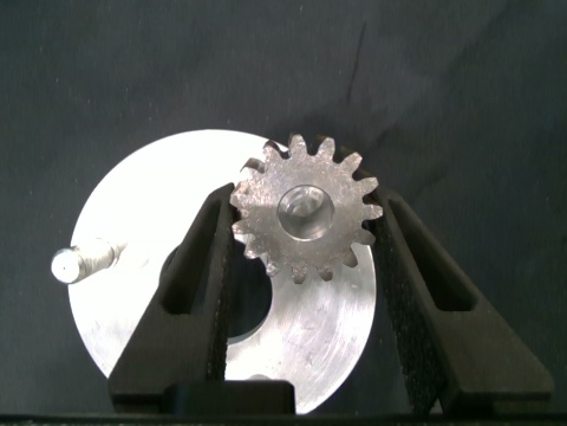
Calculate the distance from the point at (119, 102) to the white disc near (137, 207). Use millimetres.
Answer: ~48mm
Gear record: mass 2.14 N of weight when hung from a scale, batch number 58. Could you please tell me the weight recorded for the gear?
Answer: 2.14 N
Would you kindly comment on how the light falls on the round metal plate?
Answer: The plate looks very bright, with its upper left area nearly washed out.
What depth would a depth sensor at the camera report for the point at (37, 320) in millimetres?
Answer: ~181mm
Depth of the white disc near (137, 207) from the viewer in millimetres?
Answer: ~159mm
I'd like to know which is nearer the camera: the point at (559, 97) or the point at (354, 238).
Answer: the point at (354, 238)
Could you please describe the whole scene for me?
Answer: Two dark gripper fingers are holding a metal gear above a round, silvery plate. The plate has a dark opening in it and a small threaded post near its left edge. Everything sits over a plain dark surface.
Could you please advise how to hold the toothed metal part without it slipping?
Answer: Grip it firmly on opposite sides.
